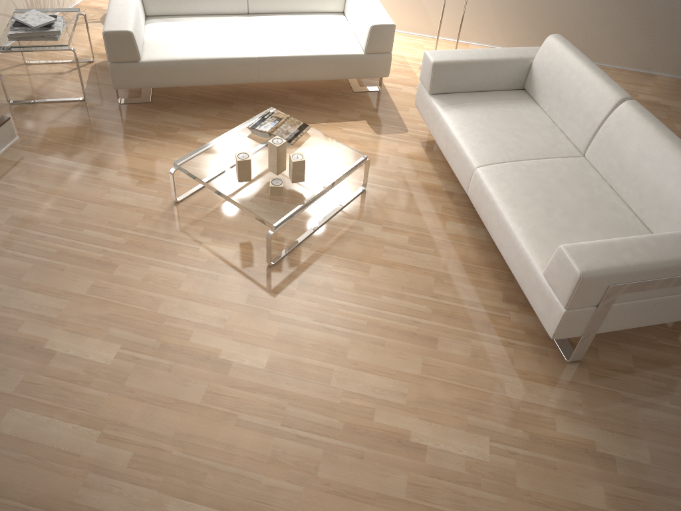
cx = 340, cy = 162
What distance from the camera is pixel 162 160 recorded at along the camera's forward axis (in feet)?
11.0

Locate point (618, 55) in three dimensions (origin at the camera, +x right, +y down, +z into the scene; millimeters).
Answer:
(2229, -856, 4675)

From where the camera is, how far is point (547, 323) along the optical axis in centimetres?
235

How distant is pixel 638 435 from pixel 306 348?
1.34 meters

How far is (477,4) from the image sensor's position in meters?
4.68

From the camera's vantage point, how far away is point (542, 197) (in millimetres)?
2714

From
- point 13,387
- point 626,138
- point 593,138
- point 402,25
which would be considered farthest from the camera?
point 402,25

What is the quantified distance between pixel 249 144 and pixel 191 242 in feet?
1.99

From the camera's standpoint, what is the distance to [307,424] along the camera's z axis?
218cm

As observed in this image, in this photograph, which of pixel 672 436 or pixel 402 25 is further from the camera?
pixel 402 25

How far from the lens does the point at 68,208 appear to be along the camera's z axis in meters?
2.99

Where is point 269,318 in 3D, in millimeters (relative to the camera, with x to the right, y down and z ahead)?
(-310, 683, 2548)

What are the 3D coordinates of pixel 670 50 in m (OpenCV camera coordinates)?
(2.59, -0.87, 4.56)

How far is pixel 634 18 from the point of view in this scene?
176 inches

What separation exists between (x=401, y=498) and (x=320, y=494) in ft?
0.92

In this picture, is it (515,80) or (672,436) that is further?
(515,80)

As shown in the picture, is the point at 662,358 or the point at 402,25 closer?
the point at 662,358

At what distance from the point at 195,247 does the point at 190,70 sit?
48.9 inches

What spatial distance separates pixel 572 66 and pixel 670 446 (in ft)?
6.07

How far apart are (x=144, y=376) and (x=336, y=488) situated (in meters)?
0.85

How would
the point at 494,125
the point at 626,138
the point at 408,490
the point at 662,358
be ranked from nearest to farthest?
the point at 408,490 → the point at 662,358 → the point at 626,138 → the point at 494,125

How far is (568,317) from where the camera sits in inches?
88.5

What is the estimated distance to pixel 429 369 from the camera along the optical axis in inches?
94.7
